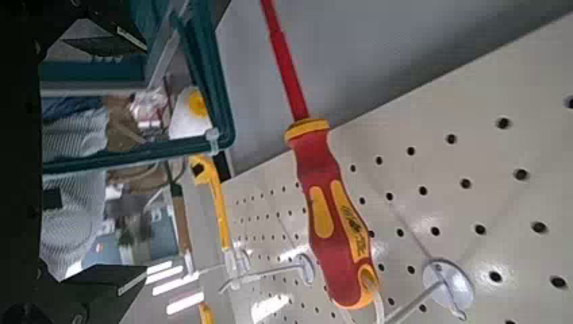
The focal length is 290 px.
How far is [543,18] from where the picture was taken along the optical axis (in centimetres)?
15.9

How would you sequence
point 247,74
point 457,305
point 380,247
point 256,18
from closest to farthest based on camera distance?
point 457,305, point 380,247, point 256,18, point 247,74

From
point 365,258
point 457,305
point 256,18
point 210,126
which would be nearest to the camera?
point 365,258

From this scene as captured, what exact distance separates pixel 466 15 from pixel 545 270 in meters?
0.159

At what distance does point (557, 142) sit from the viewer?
0.143 m

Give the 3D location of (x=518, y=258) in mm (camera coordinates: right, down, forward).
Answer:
(130, 53, 164)

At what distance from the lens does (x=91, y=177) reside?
1015 mm

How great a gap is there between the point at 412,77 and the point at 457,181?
8.9cm

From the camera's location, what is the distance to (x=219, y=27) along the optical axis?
483mm

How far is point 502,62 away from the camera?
15.6cm

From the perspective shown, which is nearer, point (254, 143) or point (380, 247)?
point (380, 247)

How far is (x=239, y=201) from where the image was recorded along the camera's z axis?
0.460 m

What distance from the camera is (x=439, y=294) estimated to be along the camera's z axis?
0.666ft

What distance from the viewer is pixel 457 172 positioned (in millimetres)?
183

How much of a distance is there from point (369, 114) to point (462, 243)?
0.370 feet

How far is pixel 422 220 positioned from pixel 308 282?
176 mm

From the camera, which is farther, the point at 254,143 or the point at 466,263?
the point at 254,143

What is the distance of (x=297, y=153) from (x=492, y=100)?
4.44 inches

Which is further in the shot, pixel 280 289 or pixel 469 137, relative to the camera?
pixel 280 289

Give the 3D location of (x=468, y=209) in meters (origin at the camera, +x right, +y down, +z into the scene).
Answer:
(0.112, 0.028, 0.181)

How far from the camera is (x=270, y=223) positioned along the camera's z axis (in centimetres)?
38.9

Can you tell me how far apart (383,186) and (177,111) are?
19.6cm

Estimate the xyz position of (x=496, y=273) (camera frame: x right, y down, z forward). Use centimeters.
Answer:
(12.5, 6.5, 17.5)
